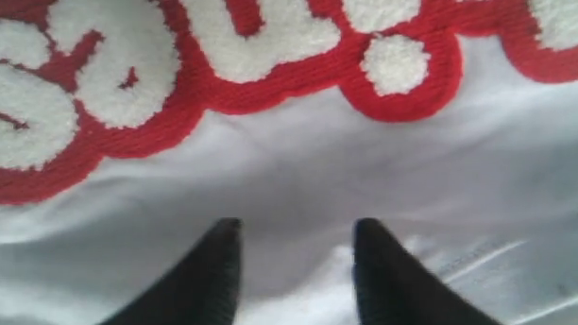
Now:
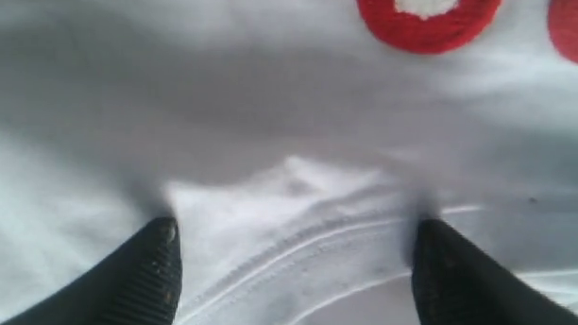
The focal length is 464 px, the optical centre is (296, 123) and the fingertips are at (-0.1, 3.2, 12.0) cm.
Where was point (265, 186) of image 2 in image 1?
[326, 279]
